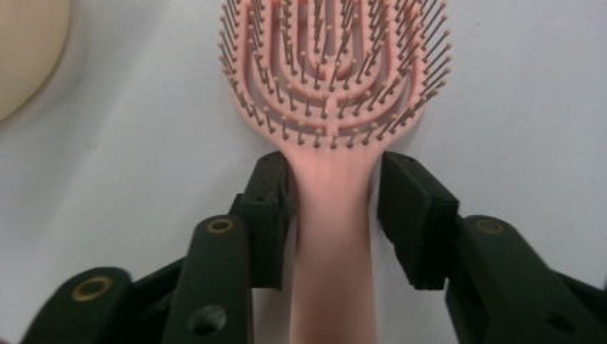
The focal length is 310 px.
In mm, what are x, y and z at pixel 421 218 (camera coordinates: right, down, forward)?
(28, 11, 74)

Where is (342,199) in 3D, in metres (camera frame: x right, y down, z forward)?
(0.011, 0.008, 0.091)

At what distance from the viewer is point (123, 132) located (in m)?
0.12

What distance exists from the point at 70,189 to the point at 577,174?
0.612 feet

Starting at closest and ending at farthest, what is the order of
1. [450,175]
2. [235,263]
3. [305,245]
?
[235,263] → [305,245] → [450,175]

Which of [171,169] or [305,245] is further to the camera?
[171,169]

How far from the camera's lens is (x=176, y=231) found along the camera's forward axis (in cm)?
11.2

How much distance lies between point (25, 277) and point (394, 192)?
132mm

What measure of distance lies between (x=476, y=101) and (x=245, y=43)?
86 mm

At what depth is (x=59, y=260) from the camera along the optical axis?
4.38 inches

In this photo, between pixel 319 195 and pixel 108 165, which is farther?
pixel 108 165

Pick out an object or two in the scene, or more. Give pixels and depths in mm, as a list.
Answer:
- handle (332, 273): 88 mm

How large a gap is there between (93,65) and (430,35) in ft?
0.43

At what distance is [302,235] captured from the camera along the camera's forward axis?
9.1cm

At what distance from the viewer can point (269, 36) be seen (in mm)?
98

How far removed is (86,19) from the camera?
124 mm

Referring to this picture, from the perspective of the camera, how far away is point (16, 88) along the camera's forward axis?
4.14 inches

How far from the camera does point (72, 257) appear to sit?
0.365ft
